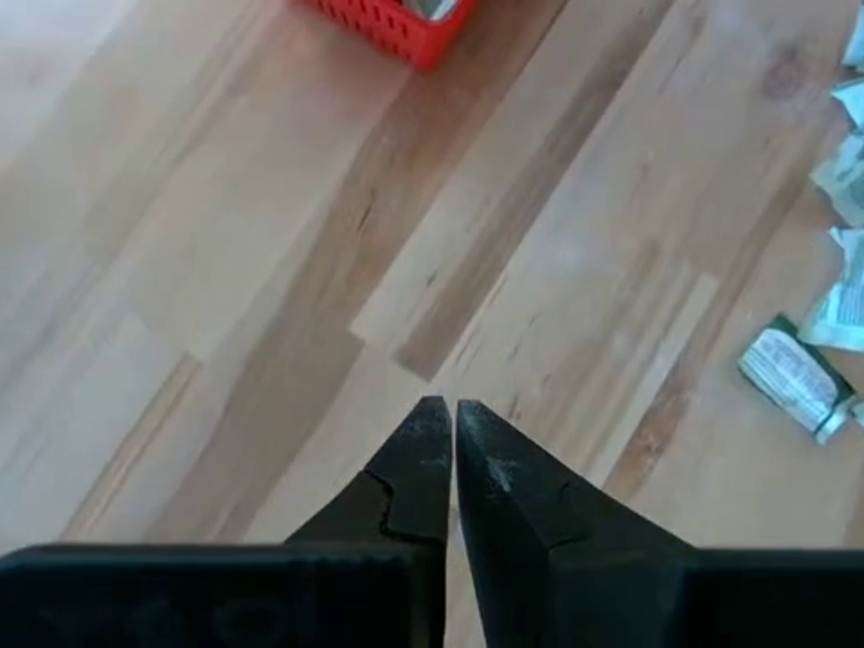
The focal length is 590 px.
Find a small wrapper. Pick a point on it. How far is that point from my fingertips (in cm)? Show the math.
Where the fingertips would meet: at (458, 431), depth ≈ 11.0 cm
Small wrapper: at (785, 368), depth ≈ 25.9 cm
Ahead = object depth − fingertip depth = 25.9 − 11.0 = 14.9 cm
Right of the fingertips ≈ 16.1 cm
Down from the fingertips ≈ -0.2 cm
Straight-line distance = √(ahead² + right² + down²) = √(14.9² + 16.1² + (-0.2)²) = 21.9 cm
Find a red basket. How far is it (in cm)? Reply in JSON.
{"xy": [418, 38], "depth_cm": 24.8}
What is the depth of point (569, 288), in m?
0.268
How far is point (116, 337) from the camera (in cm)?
26.2
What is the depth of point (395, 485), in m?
0.071
